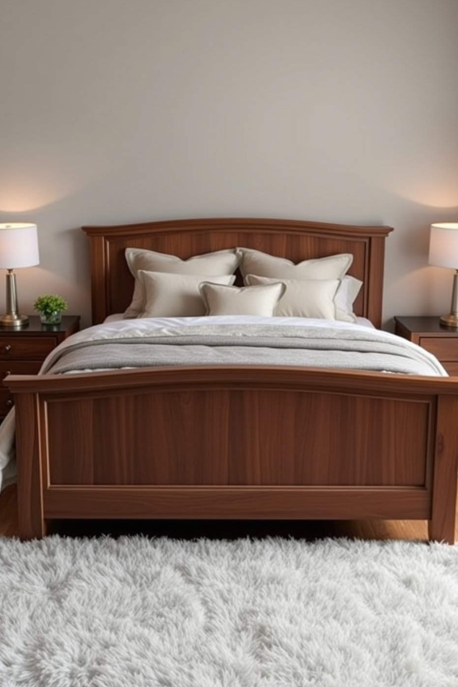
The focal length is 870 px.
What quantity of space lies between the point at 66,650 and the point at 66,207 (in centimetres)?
277

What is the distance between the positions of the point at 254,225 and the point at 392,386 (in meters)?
1.88

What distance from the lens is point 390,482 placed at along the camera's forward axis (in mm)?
3009

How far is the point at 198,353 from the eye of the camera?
3221 mm

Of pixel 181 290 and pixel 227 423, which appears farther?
pixel 181 290

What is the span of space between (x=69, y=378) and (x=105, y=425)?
0.21m

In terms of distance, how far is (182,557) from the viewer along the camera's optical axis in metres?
2.93

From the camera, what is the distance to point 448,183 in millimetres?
4618

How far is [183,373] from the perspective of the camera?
2883 mm

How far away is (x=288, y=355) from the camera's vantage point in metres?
3.22

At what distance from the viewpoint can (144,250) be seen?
4.53 m

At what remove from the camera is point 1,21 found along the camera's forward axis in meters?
4.43

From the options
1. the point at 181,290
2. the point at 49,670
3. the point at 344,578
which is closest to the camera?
the point at 49,670

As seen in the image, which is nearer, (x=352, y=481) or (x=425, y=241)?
(x=352, y=481)

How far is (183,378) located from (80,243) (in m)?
2.00

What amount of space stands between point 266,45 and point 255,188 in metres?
0.73

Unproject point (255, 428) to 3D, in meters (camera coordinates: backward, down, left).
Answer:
(-2.96, 0.29, -0.09)

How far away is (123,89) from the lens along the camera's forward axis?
4.52m

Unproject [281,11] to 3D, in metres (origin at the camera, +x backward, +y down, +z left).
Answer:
(-4.43, -1.69, -0.27)

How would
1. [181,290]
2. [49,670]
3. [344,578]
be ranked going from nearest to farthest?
[49,670] < [344,578] < [181,290]

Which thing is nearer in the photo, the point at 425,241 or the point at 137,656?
the point at 137,656

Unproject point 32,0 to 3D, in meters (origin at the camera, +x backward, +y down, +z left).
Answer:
(-4.41, -1.74, 1.00)

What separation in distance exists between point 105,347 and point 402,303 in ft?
6.39
